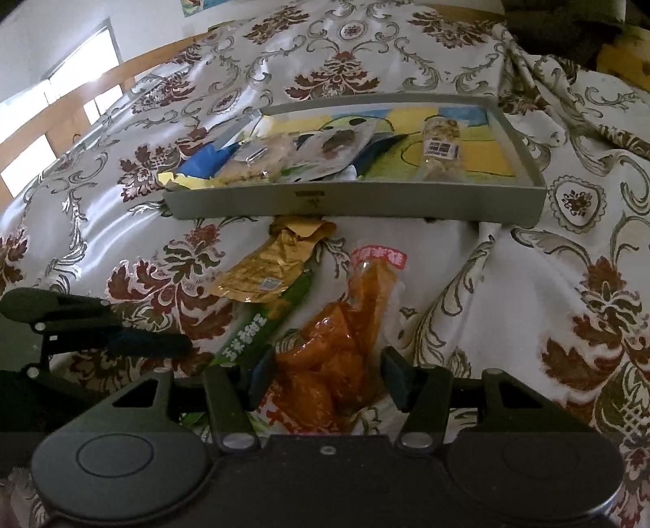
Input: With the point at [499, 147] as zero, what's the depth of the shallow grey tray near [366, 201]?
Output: -2.0 inches
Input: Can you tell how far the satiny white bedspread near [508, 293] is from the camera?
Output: 6.7 inches
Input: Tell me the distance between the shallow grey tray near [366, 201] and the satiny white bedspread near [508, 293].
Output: 4.9 inches
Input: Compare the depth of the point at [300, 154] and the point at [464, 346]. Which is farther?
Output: the point at [300, 154]
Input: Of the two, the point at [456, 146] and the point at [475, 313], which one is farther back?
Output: the point at [456, 146]
